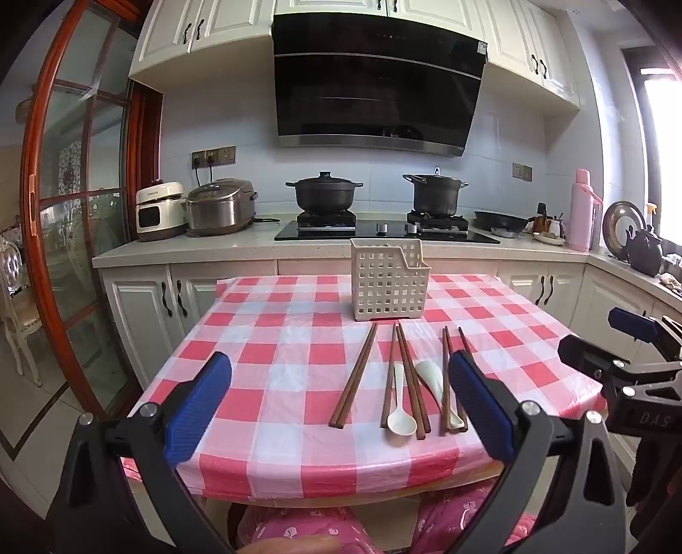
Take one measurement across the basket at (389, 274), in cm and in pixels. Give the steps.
Physical size ~ 14.8 cm
Opposite edges: (351, 280), (428, 278)
Size in the image = sqrt((428 - 351)**2 + (280 - 278)**2) = 77 px
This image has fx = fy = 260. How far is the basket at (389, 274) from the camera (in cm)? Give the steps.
Distance from the camera = focal length * physical size / size in the image = 260 * 14.8 / 77 = 50.0 cm
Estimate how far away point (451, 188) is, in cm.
92.4
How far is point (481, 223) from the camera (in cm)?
119.1
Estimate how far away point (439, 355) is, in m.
0.396
